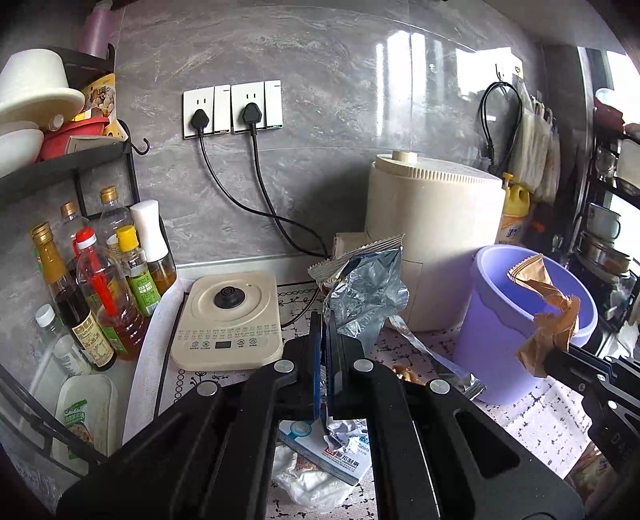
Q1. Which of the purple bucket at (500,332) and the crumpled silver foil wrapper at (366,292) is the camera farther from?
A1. The purple bucket, by depth.

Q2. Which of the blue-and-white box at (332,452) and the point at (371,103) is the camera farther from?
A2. The point at (371,103), by depth.

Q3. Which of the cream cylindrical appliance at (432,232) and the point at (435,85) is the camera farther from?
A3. The point at (435,85), by depth.

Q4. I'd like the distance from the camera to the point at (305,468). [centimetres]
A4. Depth: 17.9 centimetres.

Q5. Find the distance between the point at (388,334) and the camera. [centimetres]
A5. The point at (388,334) sits about 37.6 centimetres away.

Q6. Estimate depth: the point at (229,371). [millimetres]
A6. The camera is 308 millimetres from the point at (229,371).

